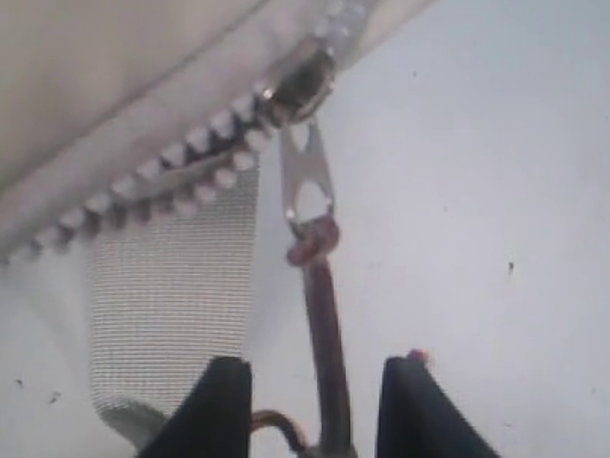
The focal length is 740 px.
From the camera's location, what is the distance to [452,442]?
3.55 inches

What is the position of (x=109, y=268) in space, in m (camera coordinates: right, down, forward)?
(-0.050, 0.010, 0.189)

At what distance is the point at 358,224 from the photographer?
0.260 metres

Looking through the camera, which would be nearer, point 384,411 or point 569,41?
point 384,411

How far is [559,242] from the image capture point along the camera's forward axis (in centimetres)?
35.0

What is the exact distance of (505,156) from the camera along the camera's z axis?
1.047 feet

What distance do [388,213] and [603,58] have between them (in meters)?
0.179

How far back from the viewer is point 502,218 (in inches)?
12.54

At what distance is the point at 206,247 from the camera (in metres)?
0.204

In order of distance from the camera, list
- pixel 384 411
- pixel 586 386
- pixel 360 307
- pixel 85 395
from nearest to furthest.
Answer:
pixel 384 411, pixel 85 395, pixel 360 307, pixel 586 386

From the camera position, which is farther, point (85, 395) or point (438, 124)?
point (438, 124)

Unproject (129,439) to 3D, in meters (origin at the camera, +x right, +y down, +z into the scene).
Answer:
(-0.045, 0.053, 0.192)

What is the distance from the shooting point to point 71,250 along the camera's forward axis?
0.602 ft

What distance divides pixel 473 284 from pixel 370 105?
0.091 m

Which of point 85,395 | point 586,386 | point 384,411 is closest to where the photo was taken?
point 384,411

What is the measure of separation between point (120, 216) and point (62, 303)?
0.026 metres

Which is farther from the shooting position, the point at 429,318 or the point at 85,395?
the point at 429,318

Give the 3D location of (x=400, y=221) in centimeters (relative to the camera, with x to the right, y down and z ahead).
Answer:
(3.6, -0.3, 27.5)

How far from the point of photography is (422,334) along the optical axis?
0.929 ft

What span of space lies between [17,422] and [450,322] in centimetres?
17.3

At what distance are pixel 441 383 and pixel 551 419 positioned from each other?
86 millimetres

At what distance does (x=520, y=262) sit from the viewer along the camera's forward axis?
0.328m
